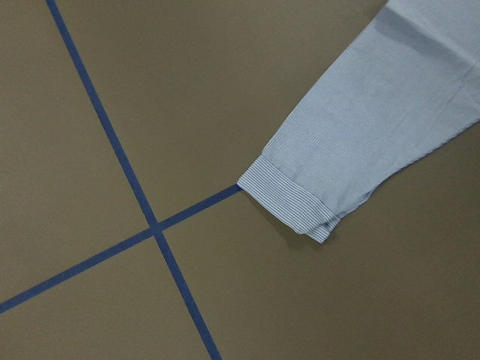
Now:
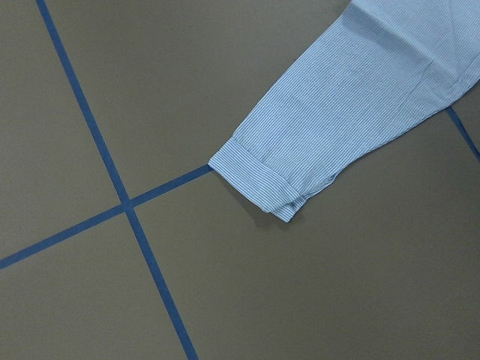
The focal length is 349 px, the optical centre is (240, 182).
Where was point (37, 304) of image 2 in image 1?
[70, 331]
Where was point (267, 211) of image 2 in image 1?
[300, 232]
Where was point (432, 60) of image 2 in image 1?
[473, 64]
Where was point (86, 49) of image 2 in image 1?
[107, 65]
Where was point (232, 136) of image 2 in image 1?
[261, 153]
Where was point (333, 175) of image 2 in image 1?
[368, 192]
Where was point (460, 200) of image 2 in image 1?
out of view
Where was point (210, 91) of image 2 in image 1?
[236, 106]
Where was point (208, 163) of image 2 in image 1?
[237, 182]
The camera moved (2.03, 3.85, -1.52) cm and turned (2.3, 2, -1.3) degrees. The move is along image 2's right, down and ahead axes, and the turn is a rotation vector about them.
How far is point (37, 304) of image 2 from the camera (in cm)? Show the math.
In image 1: (70, 331)
Lens distortion: small
Without the rotation = (70, 331) rotated by (-2.3, -2, 1.3) degrees = (48, 347)
Shift in y = 347 − 304 = 43 px
Pixels from centre = 347 − 182 = 165 px
Depth = (focal length × move down − pixels from centre × move ahead) / shift = (349 × 3.85 − 165 × (-1.52)) / 43 = (1343.65 − (-250.8)) / 43 = 1594.45 / 43 = 37.1 cm
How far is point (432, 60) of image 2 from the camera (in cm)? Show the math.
In image 1: (473, 64)
Lens distortion: small
Without the rotation = (473, 64) rotated by (-2.3, -2, 1.3) degrees = (455, 87)
Shift in y = 87 − 60 = 27 px
Pixels from centre = 87 − 182 = -95 px
Depth = (focal length × move down − pixels from centre × move ahead) / shift = (349 × 3.85 − (-95) × (-1.52)) / 27 = (1343.65 − 144.4) / 27 = 1199.25 / 27 = 44.4 cm
